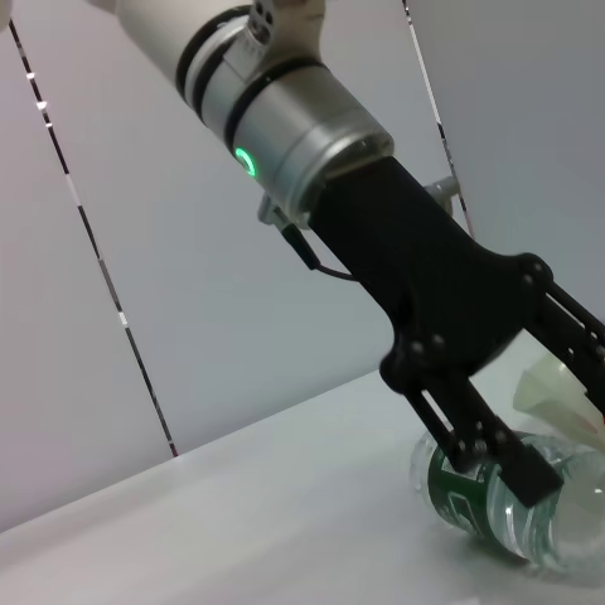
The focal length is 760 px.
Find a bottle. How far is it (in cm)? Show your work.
Location: (600, 528)
Edge pixels: (542, 570), (579, 446)
Apparent size = sqrt((579 - 542)^2 + (570 - 446)^2) = 129 px
Real size: about 6.3 cm
Distance from the camera = focal length * real size / apparent size = 760 * 6.3 / 129 = 37.1 cm
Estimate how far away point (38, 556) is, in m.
0.62
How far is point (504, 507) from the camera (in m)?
0.36
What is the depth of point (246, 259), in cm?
82.0
